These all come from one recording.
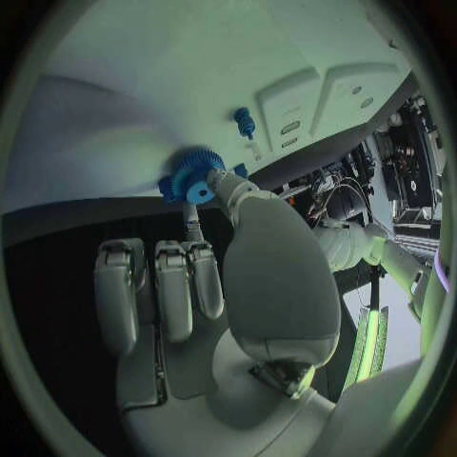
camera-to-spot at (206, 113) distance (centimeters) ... 8.1
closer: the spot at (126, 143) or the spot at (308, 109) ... spot at (126, 143)
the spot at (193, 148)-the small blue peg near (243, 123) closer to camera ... small blue peg near (243, 123)
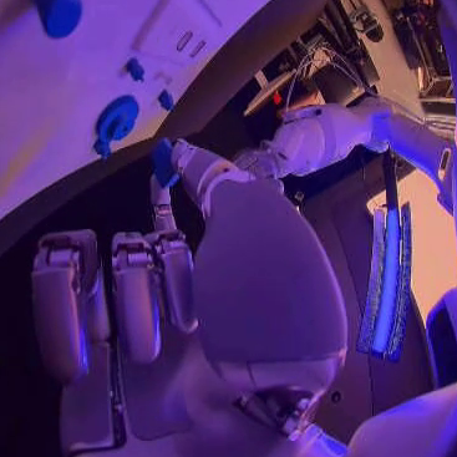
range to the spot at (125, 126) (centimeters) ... 16.8
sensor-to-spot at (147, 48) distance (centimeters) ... 10.6
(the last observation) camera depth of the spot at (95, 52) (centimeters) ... 7.1
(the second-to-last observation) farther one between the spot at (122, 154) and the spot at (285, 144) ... spot at (285, 144)
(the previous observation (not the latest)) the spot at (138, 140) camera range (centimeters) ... 7.3
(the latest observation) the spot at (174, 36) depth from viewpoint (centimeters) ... 11.9
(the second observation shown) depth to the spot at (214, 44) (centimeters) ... 18.5
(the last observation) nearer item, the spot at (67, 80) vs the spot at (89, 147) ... spot at (67, 80)
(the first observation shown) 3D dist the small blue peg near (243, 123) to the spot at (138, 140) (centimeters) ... 8.1
